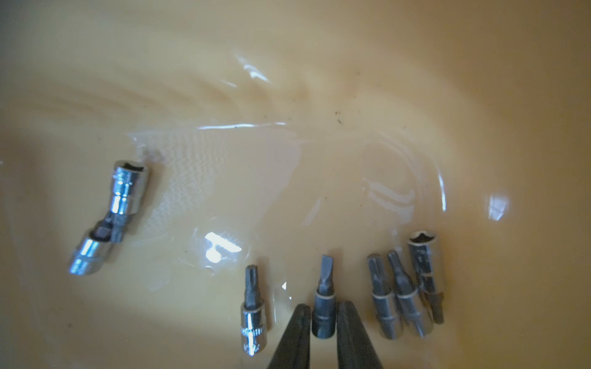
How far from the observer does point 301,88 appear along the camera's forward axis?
83mm

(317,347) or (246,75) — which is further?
(317,347)

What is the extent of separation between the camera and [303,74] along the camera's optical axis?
8.2 centimetres

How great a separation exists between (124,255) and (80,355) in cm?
7.1

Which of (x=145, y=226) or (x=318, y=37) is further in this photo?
(x=145, y=226)

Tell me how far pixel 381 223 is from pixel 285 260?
4.8cm

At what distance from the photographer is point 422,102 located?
0.265 feet

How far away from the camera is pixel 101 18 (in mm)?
84

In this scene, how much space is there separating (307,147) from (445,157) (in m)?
0.057

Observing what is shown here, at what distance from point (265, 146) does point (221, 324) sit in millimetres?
91

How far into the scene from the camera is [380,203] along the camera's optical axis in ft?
0.298

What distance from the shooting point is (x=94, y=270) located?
105 mm

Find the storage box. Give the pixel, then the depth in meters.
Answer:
[287, 79], 0.083 meters

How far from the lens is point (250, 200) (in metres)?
0.096

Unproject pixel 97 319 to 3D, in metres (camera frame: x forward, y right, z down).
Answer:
(0.116, -0.116, 0.068)

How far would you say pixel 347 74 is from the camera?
0.081 metres

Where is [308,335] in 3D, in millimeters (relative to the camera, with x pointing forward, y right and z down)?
(75, 2, 49)
